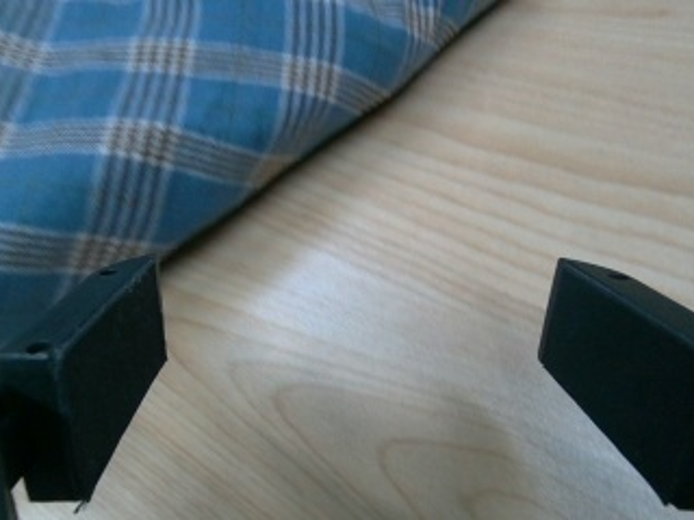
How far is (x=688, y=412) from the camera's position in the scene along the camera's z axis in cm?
6.5

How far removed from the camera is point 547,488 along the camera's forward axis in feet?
0.35

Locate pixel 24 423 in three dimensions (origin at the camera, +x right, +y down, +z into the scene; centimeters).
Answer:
(-4.3, 2.2, 6.0)

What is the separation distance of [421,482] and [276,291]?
2.51 inches

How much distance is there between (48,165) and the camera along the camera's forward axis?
11.0 cm

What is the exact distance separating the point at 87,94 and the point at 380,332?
0.10 metres

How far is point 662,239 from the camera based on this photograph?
14.2 centimetres

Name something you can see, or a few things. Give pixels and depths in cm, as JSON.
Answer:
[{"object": "cloth", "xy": [66, 141], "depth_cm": 11.4}]

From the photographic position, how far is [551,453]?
0.365 feet

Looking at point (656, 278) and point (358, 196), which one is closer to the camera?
point (656, 278)

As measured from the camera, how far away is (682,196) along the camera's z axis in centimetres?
15.0

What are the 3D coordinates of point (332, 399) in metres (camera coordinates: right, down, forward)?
(-0.004, 0.035, 0.119)

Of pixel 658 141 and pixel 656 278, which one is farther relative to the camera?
pixel 658 141

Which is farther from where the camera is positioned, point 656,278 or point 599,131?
point 599,131

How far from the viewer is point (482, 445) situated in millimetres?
113

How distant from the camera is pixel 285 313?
0.14 meters

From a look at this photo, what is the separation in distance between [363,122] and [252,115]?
5.9 cm

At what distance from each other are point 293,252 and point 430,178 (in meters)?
0.05
